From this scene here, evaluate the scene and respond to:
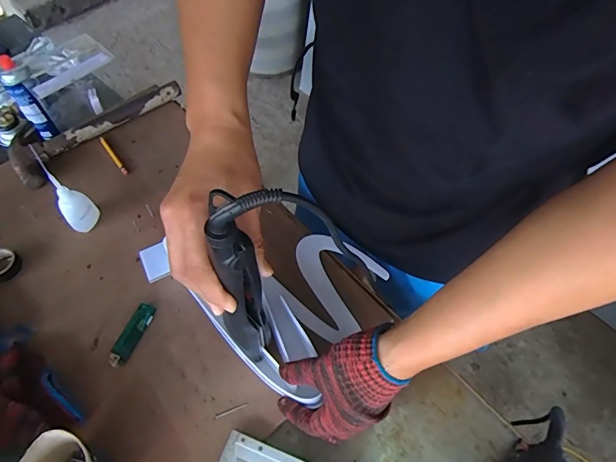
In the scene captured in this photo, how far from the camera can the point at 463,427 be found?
487 millimetres

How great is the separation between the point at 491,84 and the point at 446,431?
0.394 metres

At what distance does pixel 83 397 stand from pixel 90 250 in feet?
0.681

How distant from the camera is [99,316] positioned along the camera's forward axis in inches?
21.39

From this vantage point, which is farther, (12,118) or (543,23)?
(12,118)

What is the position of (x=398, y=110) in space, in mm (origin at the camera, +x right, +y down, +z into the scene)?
(68, -90, 316)

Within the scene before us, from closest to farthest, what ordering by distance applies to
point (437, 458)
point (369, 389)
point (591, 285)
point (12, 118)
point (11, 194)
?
point (591, 285) < point (369, 389) < point (437, 458) < point (11, 194) < point (12, 118)

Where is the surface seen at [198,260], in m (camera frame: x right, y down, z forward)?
(-0.085, 0.022, 0.325)

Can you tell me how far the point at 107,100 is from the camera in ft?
2.628

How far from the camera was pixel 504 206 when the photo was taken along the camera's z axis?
1.418 ft

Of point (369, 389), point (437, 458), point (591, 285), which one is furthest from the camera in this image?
point (437, 458)

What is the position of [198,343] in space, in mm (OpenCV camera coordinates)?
(-136, 140, 524)

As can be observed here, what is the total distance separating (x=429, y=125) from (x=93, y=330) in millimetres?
470

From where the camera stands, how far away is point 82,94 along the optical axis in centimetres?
77.5

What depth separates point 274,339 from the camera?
0.485 metres

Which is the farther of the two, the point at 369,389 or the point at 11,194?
the point at 11,194

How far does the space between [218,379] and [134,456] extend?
0.114 metres

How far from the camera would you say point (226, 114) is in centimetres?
35.0

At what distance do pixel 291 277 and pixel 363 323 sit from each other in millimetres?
109

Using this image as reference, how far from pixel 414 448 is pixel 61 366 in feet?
1.376

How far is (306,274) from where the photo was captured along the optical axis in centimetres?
56.5

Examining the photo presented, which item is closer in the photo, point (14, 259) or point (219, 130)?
point (219, 130)

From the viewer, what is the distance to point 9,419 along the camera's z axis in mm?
456
